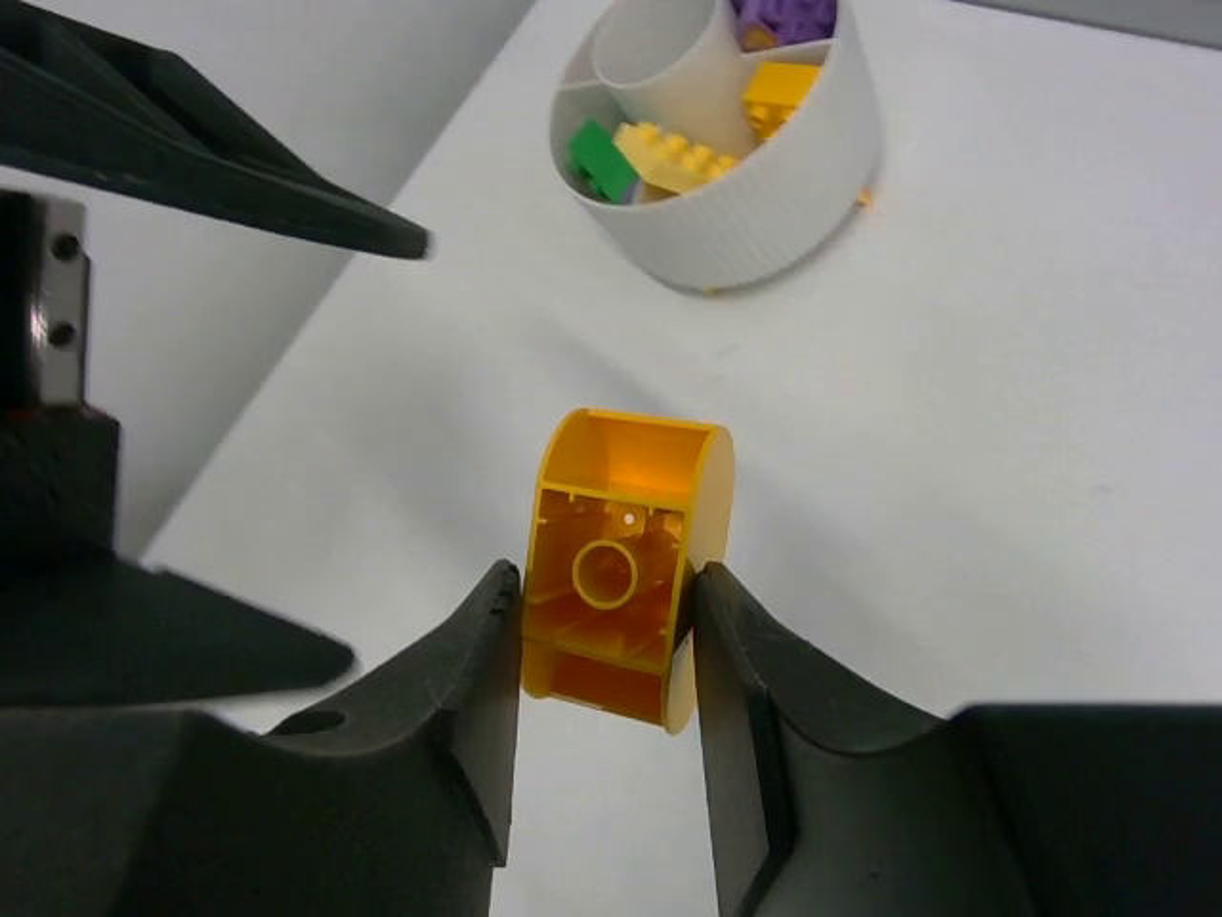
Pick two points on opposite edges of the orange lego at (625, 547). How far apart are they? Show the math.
Physical size ≈ 5.9 cm
Edge pixels: (594, 708), (651, 417)
Apparent size = √((651 − 594)² + (708 − 417)²) = 297 px
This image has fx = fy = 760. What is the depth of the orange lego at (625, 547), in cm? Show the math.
Distance = focal length × physical size ÷ apparent size = 760 × 5.9 ÷ 297 = 15.1 cm
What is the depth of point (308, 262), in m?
0.68
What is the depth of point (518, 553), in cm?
41.7
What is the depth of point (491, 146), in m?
0.55
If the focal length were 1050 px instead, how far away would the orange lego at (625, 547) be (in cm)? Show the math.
Distance = focal length × physical size ÷ apparent size = 1050 × 5.9 ÷ 297 = 20.9 cm
